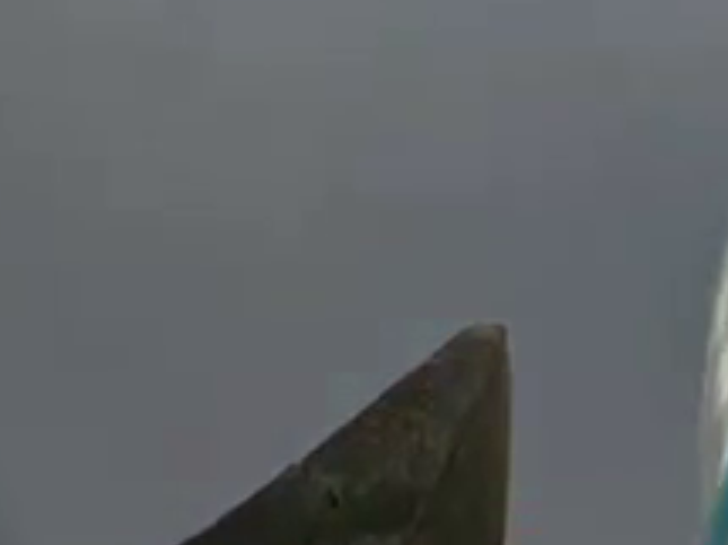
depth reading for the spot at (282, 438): 8.4 inches
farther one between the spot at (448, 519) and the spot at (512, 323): the spot at (512, 323)
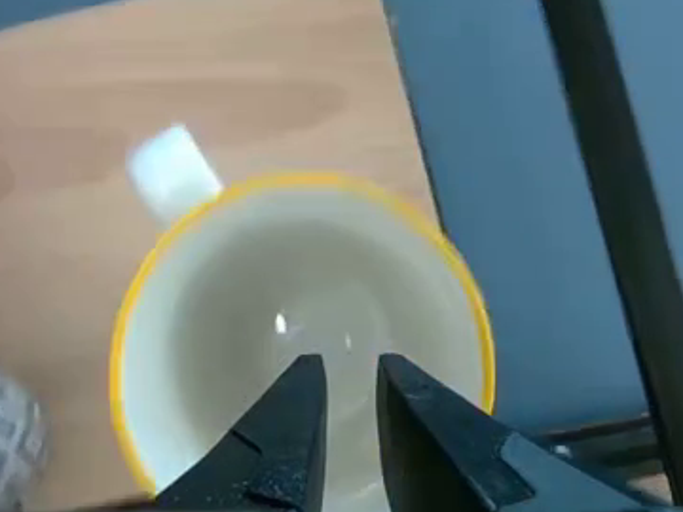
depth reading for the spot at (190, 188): 9.5 inches
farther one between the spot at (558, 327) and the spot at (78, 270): the spot at (558, 327)
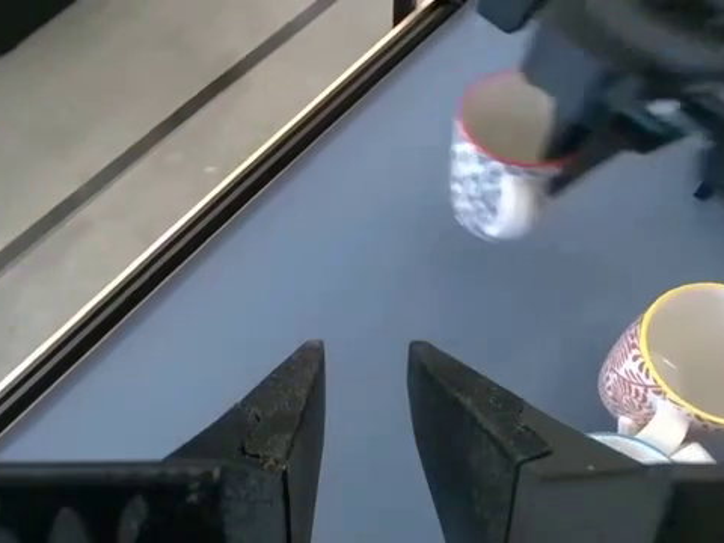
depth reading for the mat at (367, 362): 16.1 inches
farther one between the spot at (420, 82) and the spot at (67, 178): the spot at (67, 178)
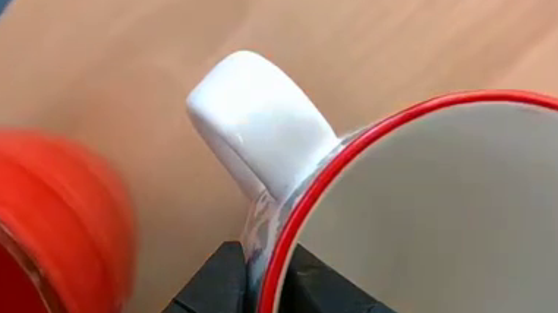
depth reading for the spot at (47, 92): 7.4 inches
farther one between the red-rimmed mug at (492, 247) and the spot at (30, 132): the spot at (30, 132)
